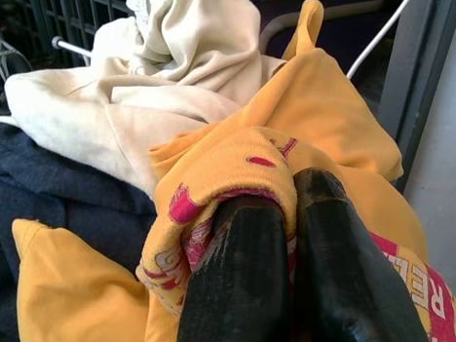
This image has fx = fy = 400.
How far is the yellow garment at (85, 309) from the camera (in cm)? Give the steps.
Actual size ≈ 4.9 cm
Edge pixels: (18, 309), (147, 309)
Size in the image = 147 - 18 = 129 px
Distance from the camera = focal length * actual size / size in the image = 400 * 4.9 / 129 = 15.2 cm
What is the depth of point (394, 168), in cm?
20.4
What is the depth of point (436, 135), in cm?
74.8
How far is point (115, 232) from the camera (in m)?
0.190
